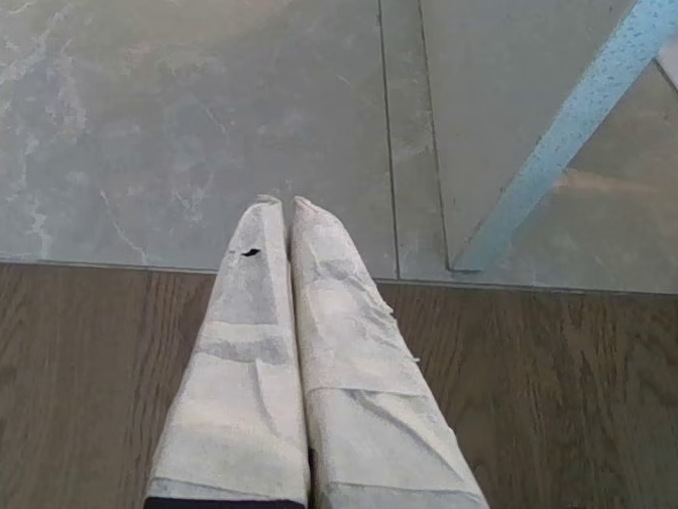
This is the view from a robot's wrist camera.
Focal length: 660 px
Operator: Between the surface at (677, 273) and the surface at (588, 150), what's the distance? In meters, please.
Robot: 0.193 m
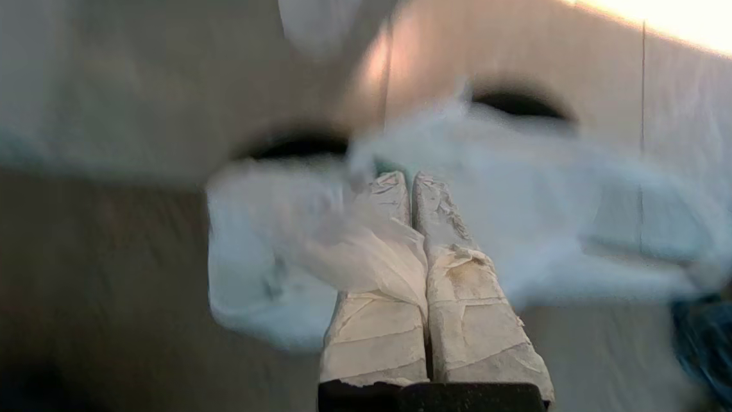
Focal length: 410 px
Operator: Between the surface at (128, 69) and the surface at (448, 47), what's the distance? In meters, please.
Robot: 0.585 m
